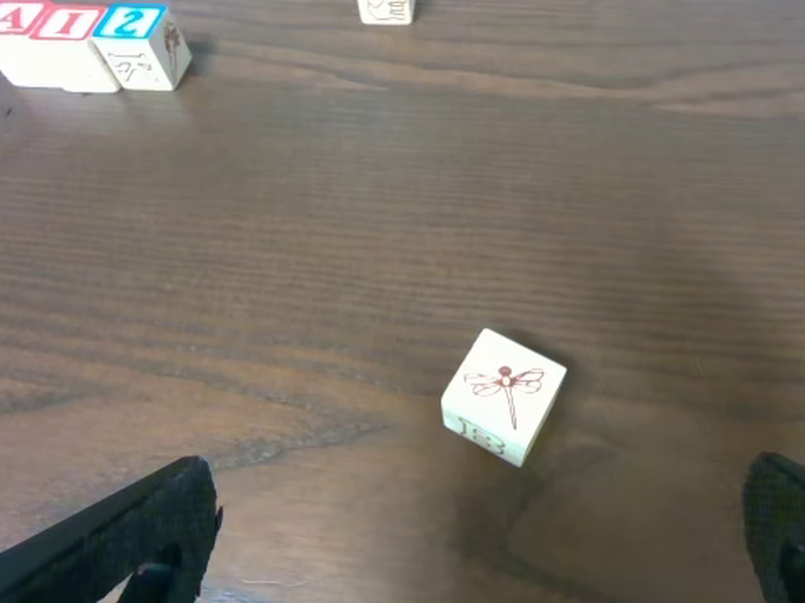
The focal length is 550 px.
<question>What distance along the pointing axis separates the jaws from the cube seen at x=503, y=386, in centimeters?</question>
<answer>7.3 cm in the pointing direction.</answer>
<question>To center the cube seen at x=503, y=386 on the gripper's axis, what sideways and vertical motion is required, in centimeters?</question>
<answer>Move 1.0 cm to the right and 2.5 cm down.</answer>
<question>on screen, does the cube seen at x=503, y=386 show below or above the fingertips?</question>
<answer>The cube seen at x=503, y=386 appears above the fingertips in the 2D image.</answer>
